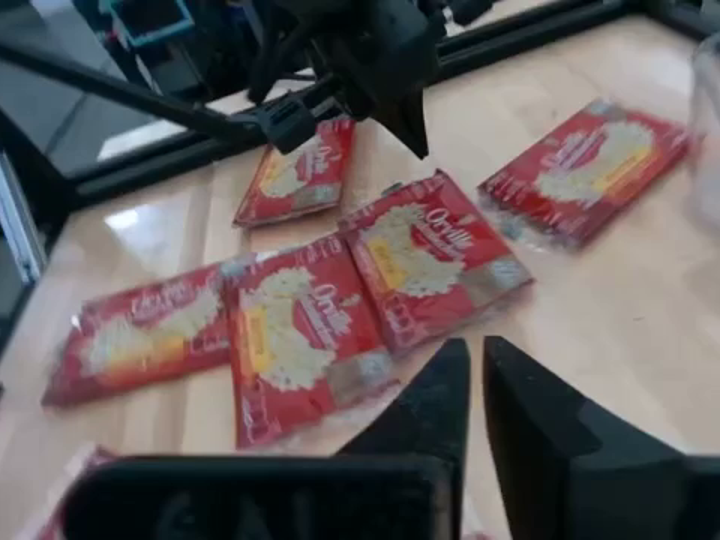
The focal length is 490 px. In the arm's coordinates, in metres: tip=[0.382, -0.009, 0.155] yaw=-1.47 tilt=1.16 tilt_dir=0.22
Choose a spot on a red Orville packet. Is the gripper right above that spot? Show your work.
Red Orville packet: pixel (438, 264)
Going straight down, the gripper lands: below the image
Gap right in the image ≈ -0.042 m
Gap up in the image ≈ 0.187 m
Image right, in the arm's axes = (cos(yaw), sin(yaw)) = (cos(-1.47), sin(-1.47)) = (0.101, -0.995)
Image up, in the arm's axes = (-sin(yaw), cos(yaw)) = (0.995, 0.101)
Move = gap right × image right + gap up × image up = -0.042 × (0.101, -0.995) + 0.187 × (0.995, 0.101) = (0.182, 0.061) m
Goal = tip + move = (0.382, -0.009) + (0.182, 0.061) = (0.564, 0.052) m
Distance to move = √(0.182² + 0.061²) = 0.192 m
Lined up (within 0.02 m)? 0.192 ≥ 0.02, so no
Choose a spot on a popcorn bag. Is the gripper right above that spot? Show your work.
Popcorn bag: pixel (311, 357)
Going straight down, the gripper lands: below the image
Gap right in the image ≈ -0.129 m
Gap up in the image ≈ 0.121 m
Image right, in the arm's axes = (cos(yaw), sin(yaw)) = (cos(-1.47), sin(-1.47)) = (0.101, -0.995)
Image up, in the arm's axes = (-sin(yaw), cos(yaw)) = (0.995, 0.101)
Move = gap right × image right + gap up × image up = -0.129 × (0.101, -0.995) + 0.121 × (0.995, 0.101) = (0.107, 0.141) m
Goal = tip + move = (0.382, -0.009) + (0.107, 0.141) = (0.489, 0.132) m
Distance to move = √(0.107² + 0.141²) = 0.177 m
Lined up (within 0.02 m)? 0.177 ≥ 0.02, so no
